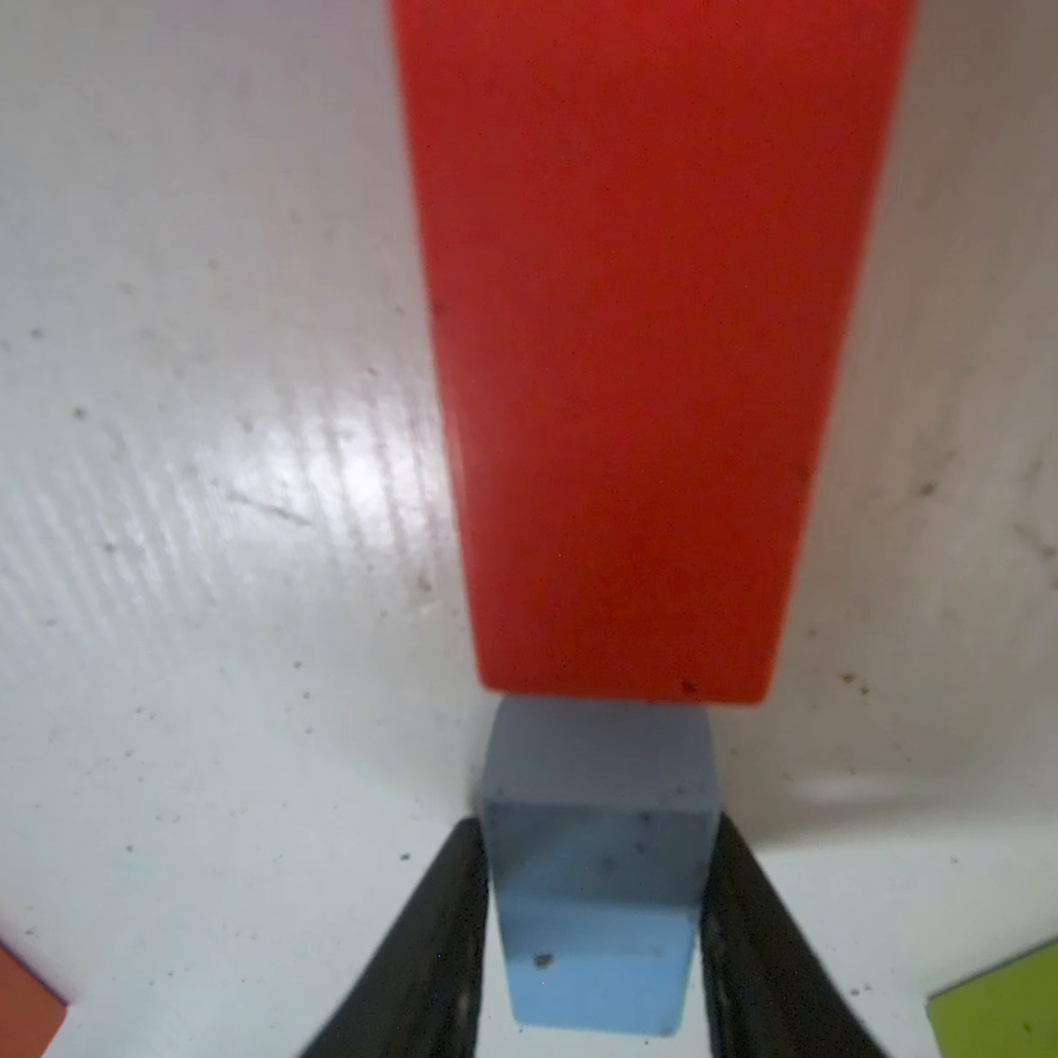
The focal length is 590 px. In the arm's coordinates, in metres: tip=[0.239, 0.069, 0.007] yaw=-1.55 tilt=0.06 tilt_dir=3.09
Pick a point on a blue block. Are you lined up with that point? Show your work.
Blue block: pixel (601, 802)
Spot straight below the gripper: (590, 858)
Error right in the picture ~ 0.002 m
Error up in the picture ~ 0.025 m
Picture right, in the arm's axes = (cos(yaw), sin(yaw)) = (cos(-1.55), sin(-1.55)) = (0.021, -1.000)
Picture up, in the arm's axes = (-sin(yaw), cos(yaw)) = (1.000, 0.021)
Move = error right * picture right + error up * picture up = 0.002 * (0.021, -1.000) + 0.025 * (1.000, 0.021) = (0.025, -0.001) m
Goal = tip + move = (0.239, 0.069) + (0.025, -0.001) = (0.264, 0.068) m
Distance to move = sqrt(0.025**2 + (-0.001)**2) = 0.025 m
Lined up (within 0.02 m)? 0.025 >= 0.02, so no
